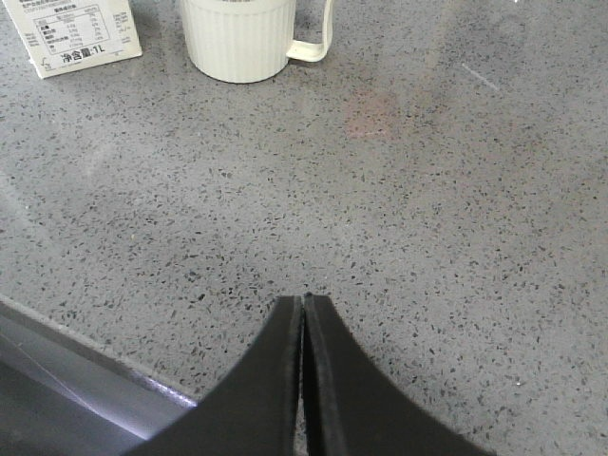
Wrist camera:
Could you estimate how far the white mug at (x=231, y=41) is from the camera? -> 0.299 m.
